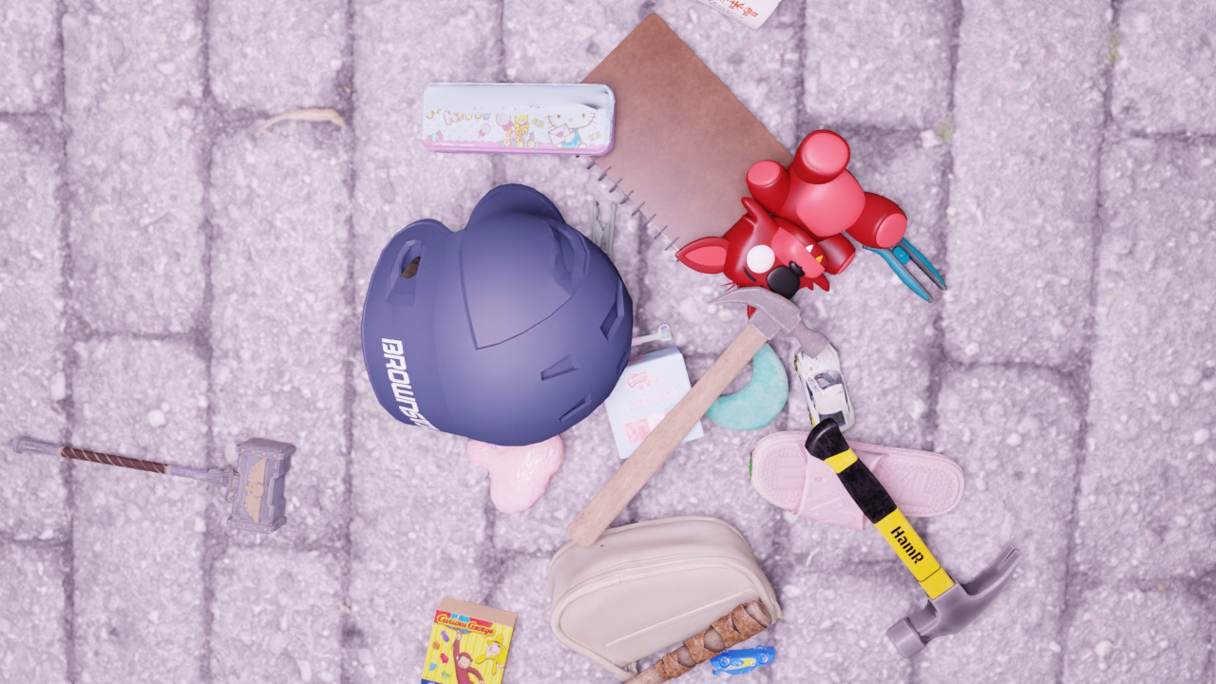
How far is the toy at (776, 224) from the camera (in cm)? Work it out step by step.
Endpoints: (687, 266), (844, 139)
Actual size ≈ 21.1 cm
Size in pixels = √((844 - 687)² + (266 - 139)²) = 202 px
Focal length ≈ 870 px
Distance = focal length · actual size / size in pixels = 870 · 21.1 / 202 = 90.9 cm
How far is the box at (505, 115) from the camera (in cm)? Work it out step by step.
Endpoints: (422, 117), (614, 119)
Actual size ≈ 20.5 cm
Size in pixels = √((614 - 422)² + (119 - 117)²) = 192 px
Distance = focal length · actual size / size in pixels = 870 · 20.5 / 192 = 92.9 cm
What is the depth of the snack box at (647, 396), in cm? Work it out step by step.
Endpoints: (659, 349), (685, 442)
Actual size ≈ 10.4 cm
Size in pixels = √((685 - 659)² + (442 - 349)²) = 97 px
Distance = focal length · actual size / size in pixels = 870 · 10.4 / 97 = 93.3 cm
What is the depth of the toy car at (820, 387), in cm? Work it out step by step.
Endpoints: (824, 348), (846, 430)
Actual size ≈ 9.4 cm
Size in pixels = √((846 - 824)² + (430 - 348)²) = 85 px
Distance = focal length · actual size / size in pixels = 870 · 9.4 / 85 = 96.2 cm
